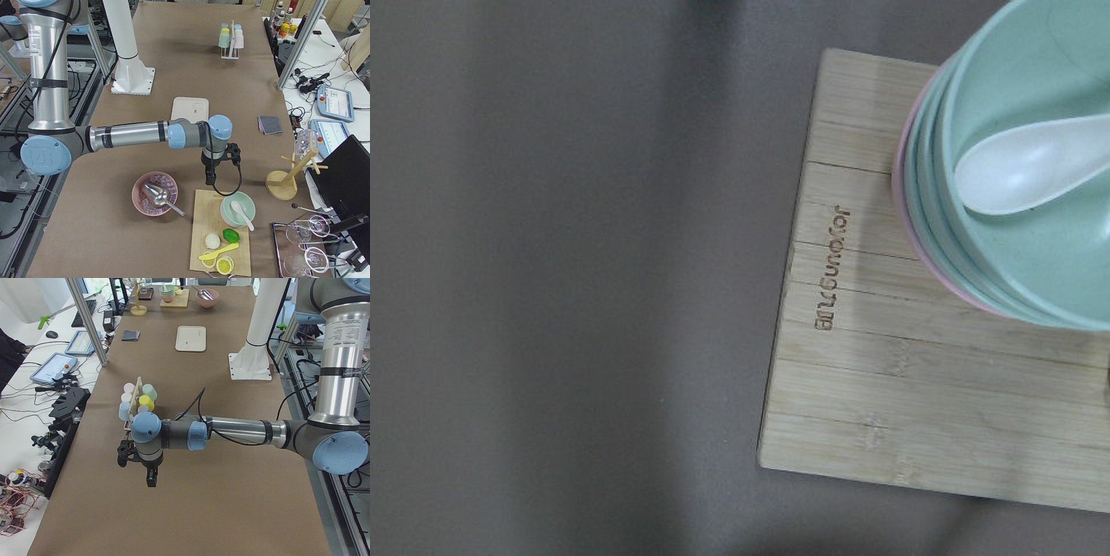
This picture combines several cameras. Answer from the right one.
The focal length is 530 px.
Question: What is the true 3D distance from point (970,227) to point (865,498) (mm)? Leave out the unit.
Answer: 205

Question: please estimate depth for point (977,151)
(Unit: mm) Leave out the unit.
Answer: 234

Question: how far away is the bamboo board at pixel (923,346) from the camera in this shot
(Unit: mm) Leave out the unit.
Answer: 305

